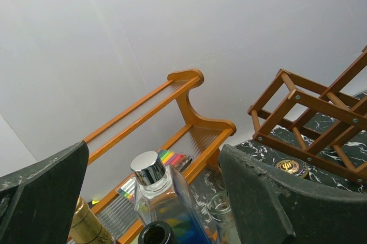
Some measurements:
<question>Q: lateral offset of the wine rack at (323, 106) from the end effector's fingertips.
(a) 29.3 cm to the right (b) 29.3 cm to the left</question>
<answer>(a) 29.3 cm to the right</answer>
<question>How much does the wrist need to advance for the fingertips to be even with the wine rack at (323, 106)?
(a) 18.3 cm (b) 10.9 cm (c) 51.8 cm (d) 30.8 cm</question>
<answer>(a) 18.3 cm</answer>
